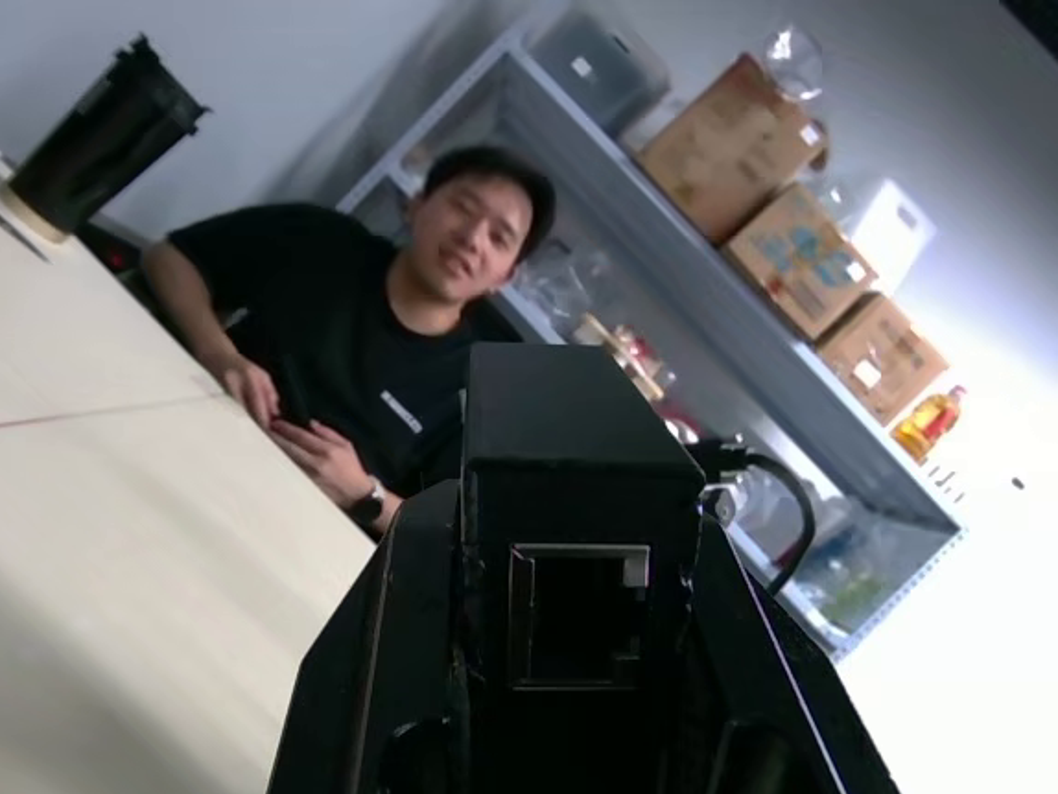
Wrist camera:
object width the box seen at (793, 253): 25 centimeters
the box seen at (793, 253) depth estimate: 137 centimeters
